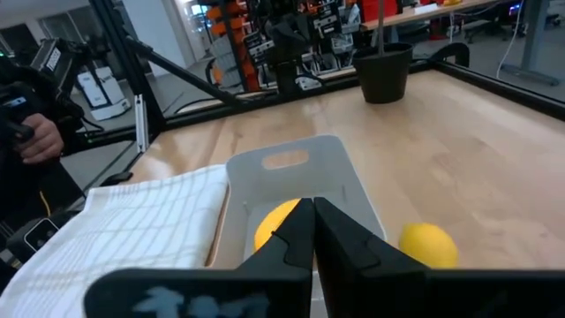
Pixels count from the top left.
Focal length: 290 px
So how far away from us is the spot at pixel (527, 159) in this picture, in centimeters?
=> 34.3
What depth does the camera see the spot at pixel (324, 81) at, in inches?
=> 29.7
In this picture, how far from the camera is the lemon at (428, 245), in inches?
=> 8.9
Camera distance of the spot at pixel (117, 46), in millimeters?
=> 655
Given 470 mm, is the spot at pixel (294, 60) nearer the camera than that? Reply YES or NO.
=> NO
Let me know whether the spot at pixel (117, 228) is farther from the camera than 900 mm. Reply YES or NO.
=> NO
